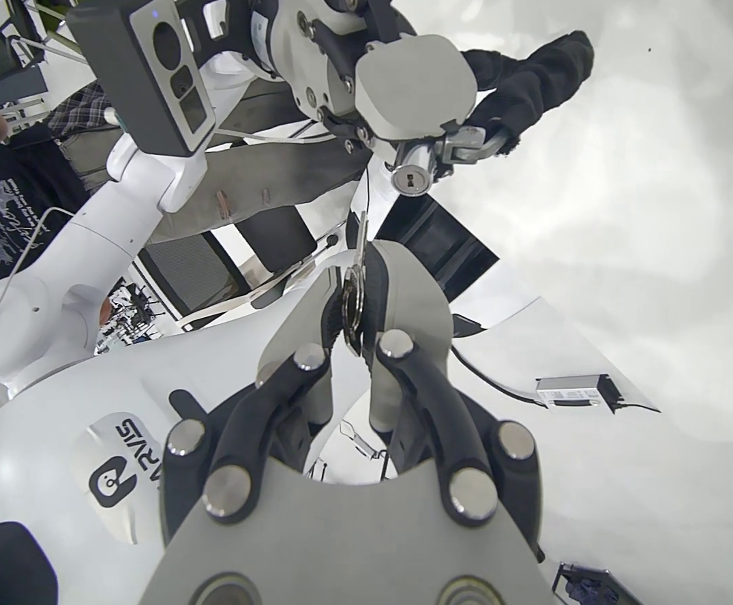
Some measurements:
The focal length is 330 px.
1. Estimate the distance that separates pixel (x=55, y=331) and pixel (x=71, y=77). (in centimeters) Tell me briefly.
About 495.3cm apart.
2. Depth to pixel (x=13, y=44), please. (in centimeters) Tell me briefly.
Estimated at 169.7cm.
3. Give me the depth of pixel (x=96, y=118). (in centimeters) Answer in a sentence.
The depth is 53.7cm.
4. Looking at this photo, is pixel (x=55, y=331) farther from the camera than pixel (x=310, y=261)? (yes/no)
no
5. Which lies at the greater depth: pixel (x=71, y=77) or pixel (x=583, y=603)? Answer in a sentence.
That's pixel (x=71, y=77).
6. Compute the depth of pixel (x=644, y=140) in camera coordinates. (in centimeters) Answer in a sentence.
It's about 30.1cm away.
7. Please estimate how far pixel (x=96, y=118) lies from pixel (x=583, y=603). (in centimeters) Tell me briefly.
Estimated: 340.2cm.
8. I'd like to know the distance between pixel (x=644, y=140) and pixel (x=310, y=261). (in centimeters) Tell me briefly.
Looks like 101.8cm.
